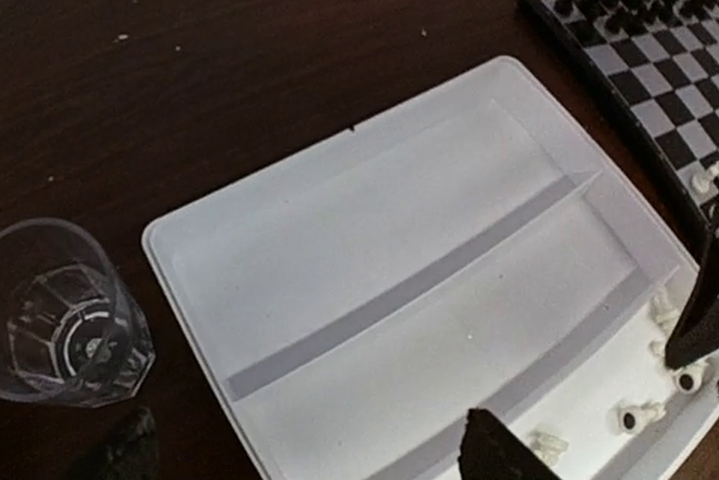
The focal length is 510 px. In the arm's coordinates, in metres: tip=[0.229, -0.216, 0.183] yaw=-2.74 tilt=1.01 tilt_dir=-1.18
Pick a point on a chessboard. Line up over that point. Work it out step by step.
Chessboard: at (677, 77)
Spot straight below the gripper: (305, 460)
Offset right in the picture ≈ 0.325 m
Offset up in the picture ≈ 0.264 m
Picture right, in the arm's axes = (cos(yaw), sin(yaw)) = (cos(-2.74), sin(-2.74)) = (-0.920, -0.391)
Picture up, in the arm's axes = (-sin(yaw), cos(yaw)) = (0.391, -0.920)
Move = offset right × picture right + offset up × picture up = 0.325 × (-0.920, -0.391) + 0.264 × (0.391, -0.920) = (-0.196, -0.370) m
Goal = tip + move = (0.229, -0.216) + (-0.196, -0.370) = (0.033, -0.586) m
Distance to move = √((-0.196)² + (-0.370)²) = 0.419 m
Lined up before the move (within 0.02 m)? 0.419 ≥ 0.02, so no
